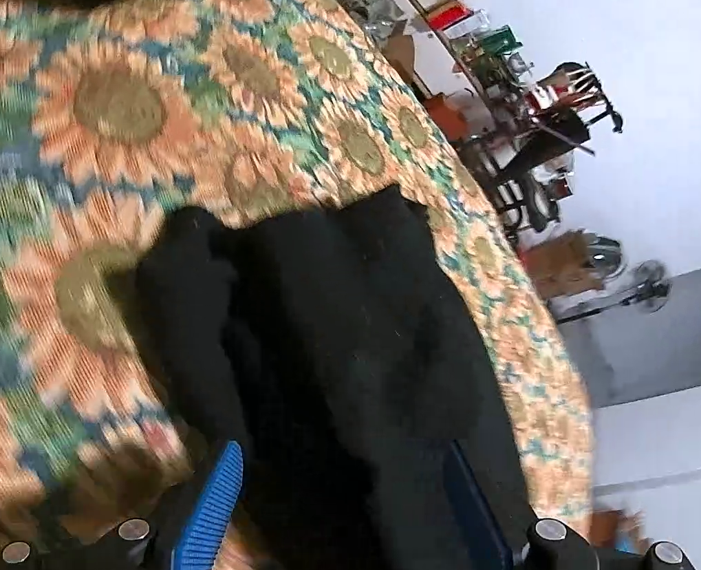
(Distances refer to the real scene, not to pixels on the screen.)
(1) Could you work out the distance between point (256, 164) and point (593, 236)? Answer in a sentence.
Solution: The distance is about 273.1 centimeters.
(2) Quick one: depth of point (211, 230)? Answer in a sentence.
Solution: It's roughly 15.0 centimeters from the lens.
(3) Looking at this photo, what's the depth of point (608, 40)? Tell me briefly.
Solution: Approximately 161.4 centimeters.
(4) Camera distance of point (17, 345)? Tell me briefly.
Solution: 9.8 centimeters.
